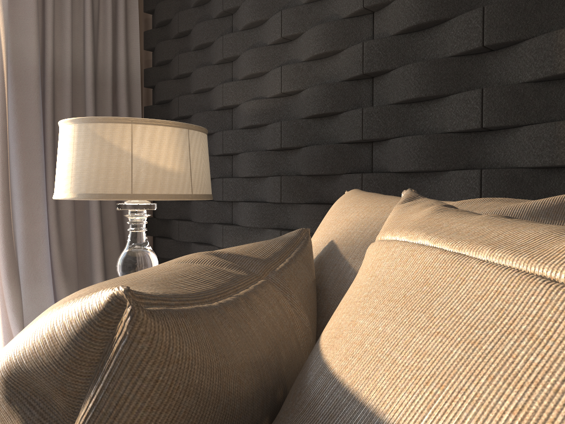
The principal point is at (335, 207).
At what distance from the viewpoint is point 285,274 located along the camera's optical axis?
569 mm

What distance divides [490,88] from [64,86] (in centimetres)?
211

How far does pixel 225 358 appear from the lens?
0.91 feet

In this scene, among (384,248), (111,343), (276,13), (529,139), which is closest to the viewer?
(111,343)

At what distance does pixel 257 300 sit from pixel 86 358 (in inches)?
8.5

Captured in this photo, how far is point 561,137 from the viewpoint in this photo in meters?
1.06

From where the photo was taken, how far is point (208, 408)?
0.85 feet

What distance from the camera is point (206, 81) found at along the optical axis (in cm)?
215

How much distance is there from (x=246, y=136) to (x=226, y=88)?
24cm

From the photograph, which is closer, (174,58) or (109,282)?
(109,282)

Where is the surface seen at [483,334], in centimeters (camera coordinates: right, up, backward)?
(7, -6, -24)

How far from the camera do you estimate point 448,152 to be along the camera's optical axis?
1.28 m

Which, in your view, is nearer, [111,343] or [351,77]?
[111,343]

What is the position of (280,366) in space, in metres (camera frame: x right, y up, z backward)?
(-0.04, -0.13, -0.39)

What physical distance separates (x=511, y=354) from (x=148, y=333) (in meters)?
0.16

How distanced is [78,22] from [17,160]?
31.0 inches

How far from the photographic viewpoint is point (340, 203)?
85 cm

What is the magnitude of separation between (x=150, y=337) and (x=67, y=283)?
244cm

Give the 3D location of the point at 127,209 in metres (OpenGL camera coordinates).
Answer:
(-0.63, -0.01, -1.48)

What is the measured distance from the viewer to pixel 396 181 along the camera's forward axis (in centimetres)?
142

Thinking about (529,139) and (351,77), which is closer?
(529,139)

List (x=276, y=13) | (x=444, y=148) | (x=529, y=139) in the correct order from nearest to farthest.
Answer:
(x=529, y=139) < (x=444, y=148) < (x=276, y=13)

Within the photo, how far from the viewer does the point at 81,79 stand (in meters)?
2.50
